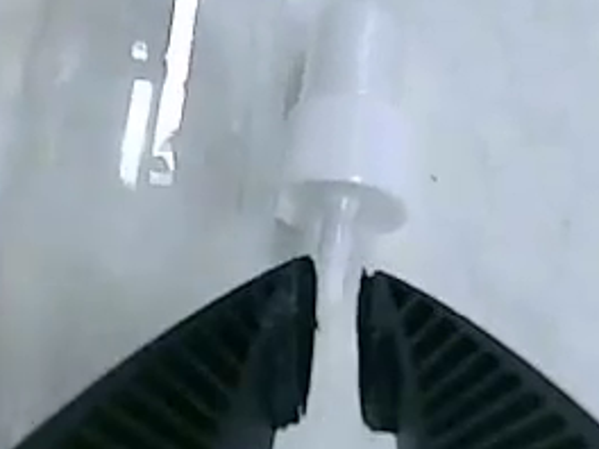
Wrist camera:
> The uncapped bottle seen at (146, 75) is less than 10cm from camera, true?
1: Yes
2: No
2
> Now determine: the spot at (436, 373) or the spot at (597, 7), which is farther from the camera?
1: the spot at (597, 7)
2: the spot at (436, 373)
1
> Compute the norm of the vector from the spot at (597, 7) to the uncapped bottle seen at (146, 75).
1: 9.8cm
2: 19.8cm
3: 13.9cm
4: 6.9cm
1
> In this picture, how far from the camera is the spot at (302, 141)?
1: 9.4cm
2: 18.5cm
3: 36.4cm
2
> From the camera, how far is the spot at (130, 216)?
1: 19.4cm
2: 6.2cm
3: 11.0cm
1
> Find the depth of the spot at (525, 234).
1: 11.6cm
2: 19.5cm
2
